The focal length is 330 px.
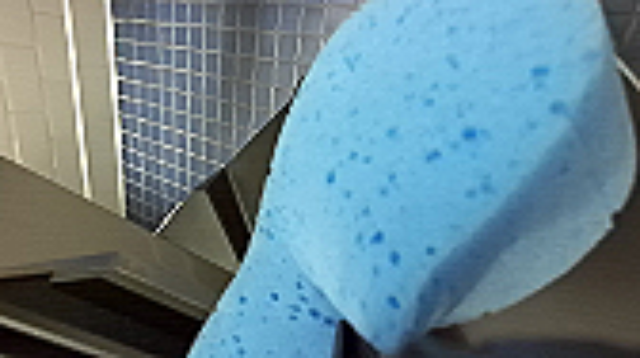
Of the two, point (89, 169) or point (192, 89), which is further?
point (89, 169)

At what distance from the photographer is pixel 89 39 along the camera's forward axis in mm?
908

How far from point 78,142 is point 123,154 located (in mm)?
125

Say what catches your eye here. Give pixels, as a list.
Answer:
- blue sponge (428, 161)

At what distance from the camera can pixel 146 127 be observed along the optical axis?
95.2cm

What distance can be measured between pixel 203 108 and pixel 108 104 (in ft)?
1.318

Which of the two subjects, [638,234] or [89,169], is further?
[89,169]

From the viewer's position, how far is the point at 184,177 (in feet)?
2.999

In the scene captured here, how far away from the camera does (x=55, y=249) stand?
0.187 metres

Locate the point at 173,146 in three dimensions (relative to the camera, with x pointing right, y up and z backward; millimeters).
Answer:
(-375, 96, -906)

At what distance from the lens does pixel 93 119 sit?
97.7 centimetres

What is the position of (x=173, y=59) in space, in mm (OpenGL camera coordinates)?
(-342, 306, -824)

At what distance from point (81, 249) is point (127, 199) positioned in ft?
3.370

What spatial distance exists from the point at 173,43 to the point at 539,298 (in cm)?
87.3

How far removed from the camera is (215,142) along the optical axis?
0.818 m

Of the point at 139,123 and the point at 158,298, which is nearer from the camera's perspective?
the point at 158,298

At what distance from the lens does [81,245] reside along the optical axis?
196mm

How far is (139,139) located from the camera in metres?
0.988
